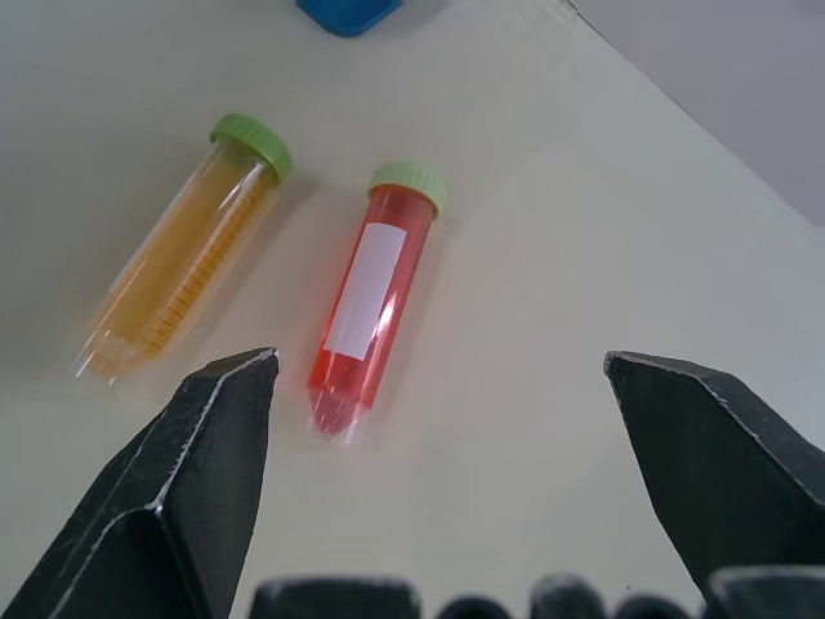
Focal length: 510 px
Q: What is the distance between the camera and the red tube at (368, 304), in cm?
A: Somewhere near 20.7 centimetres.
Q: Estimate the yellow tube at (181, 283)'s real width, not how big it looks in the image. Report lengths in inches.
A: Approximately 1.3 inches.
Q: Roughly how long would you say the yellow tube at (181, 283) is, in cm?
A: It comes to about 12.0 centimetres.
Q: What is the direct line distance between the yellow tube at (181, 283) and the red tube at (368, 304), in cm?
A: Roughly 7.4 centimetres.
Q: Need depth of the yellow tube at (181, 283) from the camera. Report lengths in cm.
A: The camera is 19.8 centimetres from the yellow tube at (181, 283).
